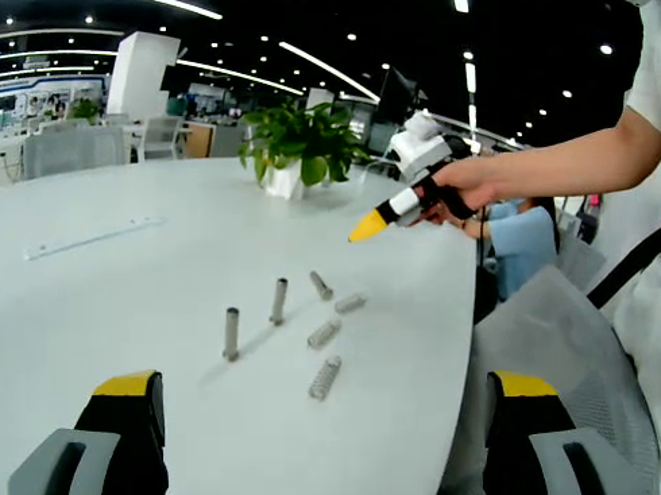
Prompt: What's the range from the camera to the surface at (457, 456)? (Unit: cm) Digits only.
Response: 21.1

Prompt: Looking at this photo, would you say the surface at (213, 201) is nearer to the camera than the surface at (171, 262)? Return a boolean.
Response: false

Prompt: Which is at less depth: the surface at (96, 207) or the surface at (217, 93)?
Response: surface at (96, 207)

Prompt: As seen in the photo, which lies farther from the camera: the surface at (92, 304) or the surface at (197, 240)?
Response: surface at (197, 240)

Prompt: distance from the surface at (457, 456) to the surface at (92, 304)? (Unit: cm) Digits only.
Response: 43.4

